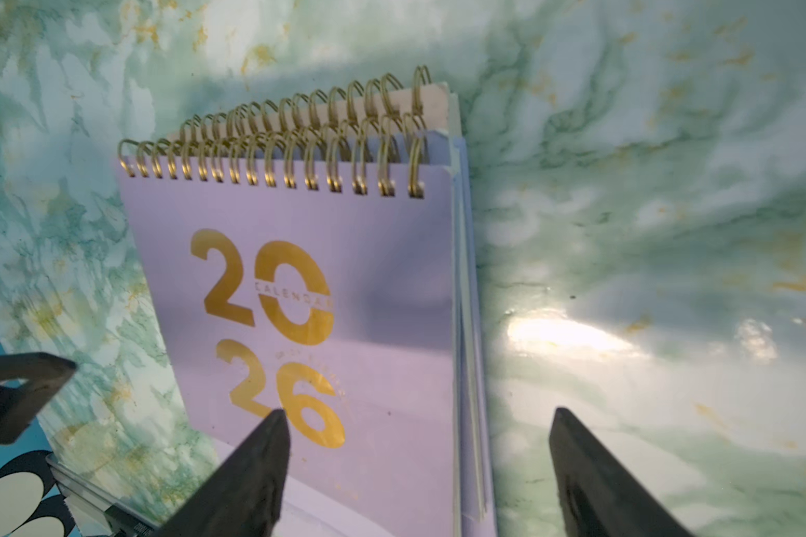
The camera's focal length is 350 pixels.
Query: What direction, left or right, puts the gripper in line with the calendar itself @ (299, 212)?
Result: left
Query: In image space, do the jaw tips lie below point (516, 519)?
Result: no
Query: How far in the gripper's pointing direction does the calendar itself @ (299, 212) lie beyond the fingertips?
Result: 4.6 centimeters
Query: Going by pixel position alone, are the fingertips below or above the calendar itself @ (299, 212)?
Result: below
